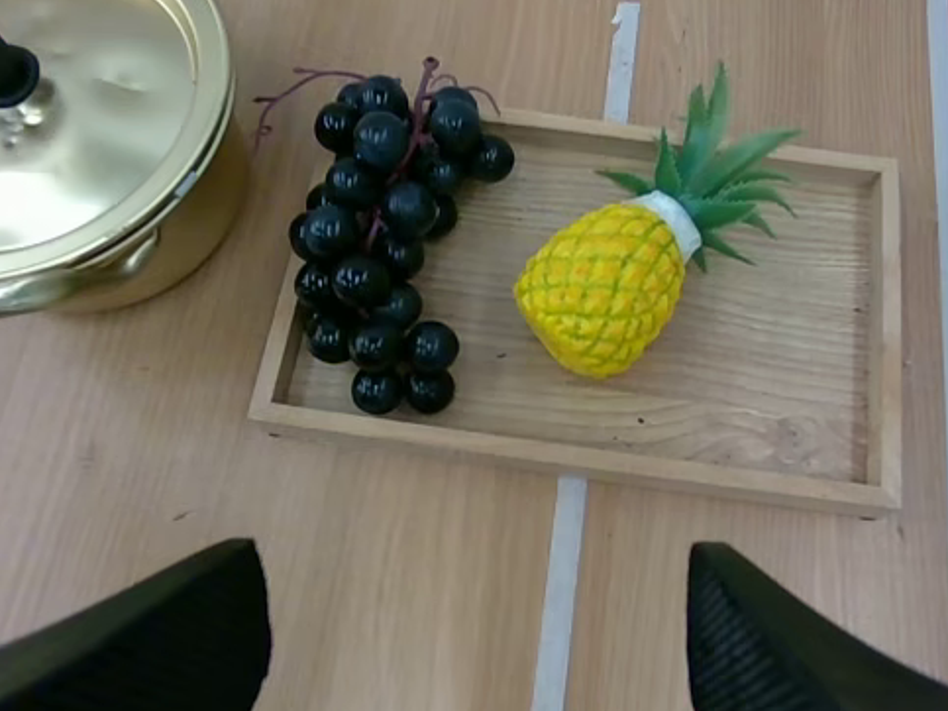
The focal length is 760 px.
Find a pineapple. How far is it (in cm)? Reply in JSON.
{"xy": [599, 291], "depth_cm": 27.7}
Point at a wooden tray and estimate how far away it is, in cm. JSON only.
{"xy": [764, 395], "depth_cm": 32.5}
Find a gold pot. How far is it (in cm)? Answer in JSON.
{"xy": [89, 160], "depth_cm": 28.4}
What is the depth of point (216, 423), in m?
0.327
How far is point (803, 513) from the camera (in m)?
0.318
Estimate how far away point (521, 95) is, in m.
0.380
